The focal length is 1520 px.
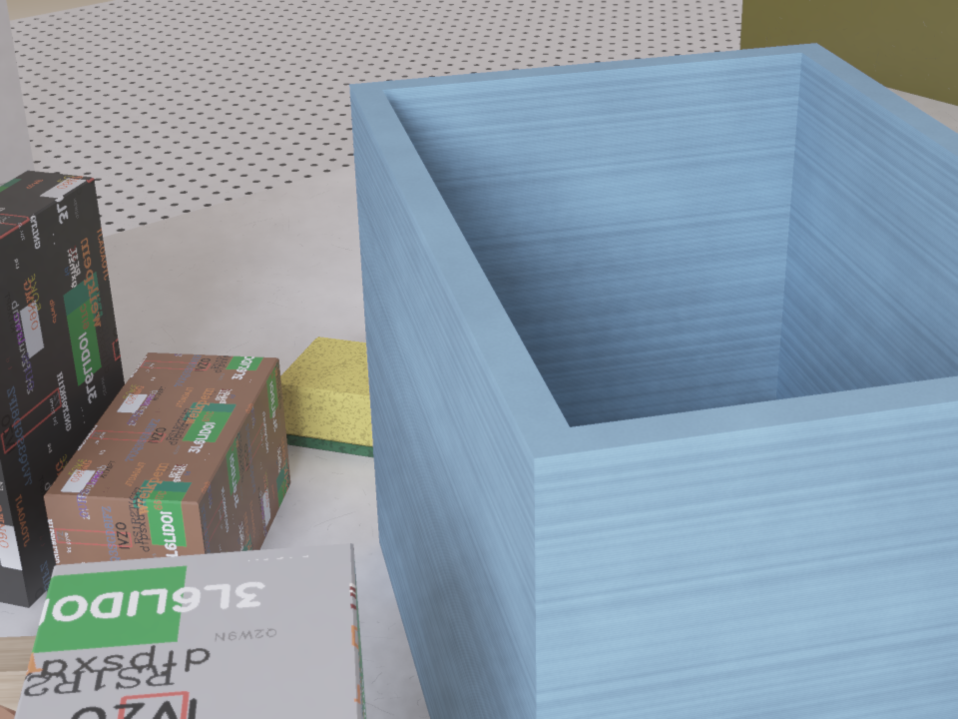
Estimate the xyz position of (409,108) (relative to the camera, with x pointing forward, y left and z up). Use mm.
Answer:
(606, 28, 100)

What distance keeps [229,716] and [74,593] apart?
60 mm

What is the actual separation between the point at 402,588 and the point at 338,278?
37.6 centimetres

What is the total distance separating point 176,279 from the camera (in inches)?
38.69

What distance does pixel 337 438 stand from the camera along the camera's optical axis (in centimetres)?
77.7

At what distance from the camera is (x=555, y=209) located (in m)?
0.64

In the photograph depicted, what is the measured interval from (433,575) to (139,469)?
0.16 metres

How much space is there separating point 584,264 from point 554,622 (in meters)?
0.30

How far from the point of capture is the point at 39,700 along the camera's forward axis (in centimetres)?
31.6

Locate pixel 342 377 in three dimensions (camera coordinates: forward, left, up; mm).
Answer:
(779, 70, -9)

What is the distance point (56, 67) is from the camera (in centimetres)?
451.7

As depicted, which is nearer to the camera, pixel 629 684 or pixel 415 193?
pixel 629 684

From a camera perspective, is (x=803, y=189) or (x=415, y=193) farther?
(x=803, y=189)

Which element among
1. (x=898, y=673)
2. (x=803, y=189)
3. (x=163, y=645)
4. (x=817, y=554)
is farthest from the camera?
(x=803, y=189)

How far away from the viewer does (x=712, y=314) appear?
0.68m

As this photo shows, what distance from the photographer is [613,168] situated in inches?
25.06

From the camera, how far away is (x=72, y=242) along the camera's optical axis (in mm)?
663

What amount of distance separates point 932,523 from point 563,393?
0.31m

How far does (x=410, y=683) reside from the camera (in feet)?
2.02

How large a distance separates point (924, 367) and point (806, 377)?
11.1 centimetres

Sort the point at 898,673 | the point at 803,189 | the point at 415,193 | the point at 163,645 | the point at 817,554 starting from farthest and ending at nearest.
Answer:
1. the point at 803,189
2. the point at 415,193
3. the point at 898,673
4. the point at 817,554
5. the point at 163,645

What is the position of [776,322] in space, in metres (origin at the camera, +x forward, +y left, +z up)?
(0.688, -0.135, 0.017)

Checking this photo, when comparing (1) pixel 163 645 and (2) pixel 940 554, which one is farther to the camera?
(2) pixel 940 554
